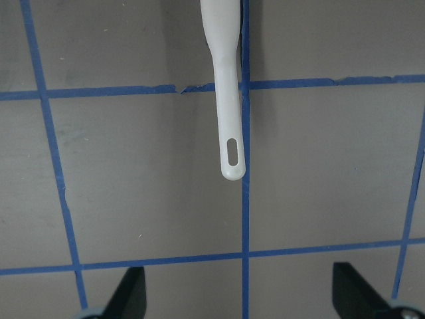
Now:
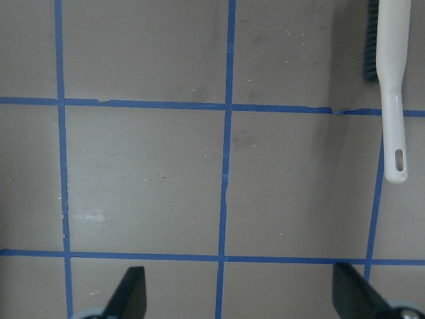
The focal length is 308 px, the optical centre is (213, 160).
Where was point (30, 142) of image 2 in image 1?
out of view
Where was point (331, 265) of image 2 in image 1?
[205, 262]
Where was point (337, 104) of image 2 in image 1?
[180, 80]
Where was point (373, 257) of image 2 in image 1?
[250, 250]
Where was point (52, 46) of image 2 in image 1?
out of view
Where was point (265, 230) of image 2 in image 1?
[121, 233]
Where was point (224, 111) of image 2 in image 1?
[38, 100]
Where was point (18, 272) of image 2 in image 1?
out of view
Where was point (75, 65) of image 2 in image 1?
out of view
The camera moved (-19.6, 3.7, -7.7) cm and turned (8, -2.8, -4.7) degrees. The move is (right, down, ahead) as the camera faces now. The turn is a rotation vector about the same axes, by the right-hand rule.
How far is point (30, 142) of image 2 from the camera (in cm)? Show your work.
Match in image 1: out of view, so can't triangulate
Depth ≈ 45.6 cm
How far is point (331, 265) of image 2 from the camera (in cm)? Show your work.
Match in image 1: (205, 262)
Lens distortion: small
Without the rotation = (205, 262) rotated by (-8, 2.8, 4.7) degrees = (209, 312)
Disparity in x = 209 - 331 = -122 px
Pixels from centre = 209 - 213 = -4 px
Depth = (focal length · move right - pixels from centre · move ahead) / disparity = (308 · (-19.6) - (-4) · (-7.7)) / (-122) = (-6036.8 - 30.8) / (-122) = -6067.6 / (-122) = 49.7 cm
